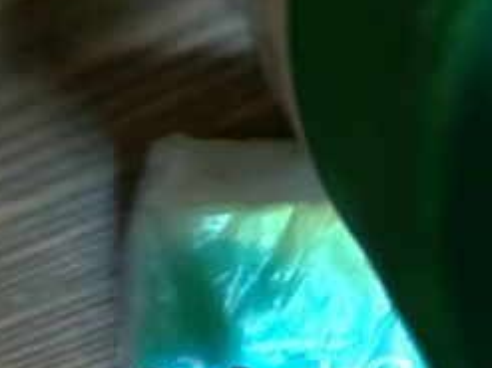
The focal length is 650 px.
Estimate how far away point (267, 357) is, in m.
0.102
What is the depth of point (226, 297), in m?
0.100
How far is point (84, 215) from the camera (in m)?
0.123
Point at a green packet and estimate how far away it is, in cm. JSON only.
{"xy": [259, 293], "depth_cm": 9.9}
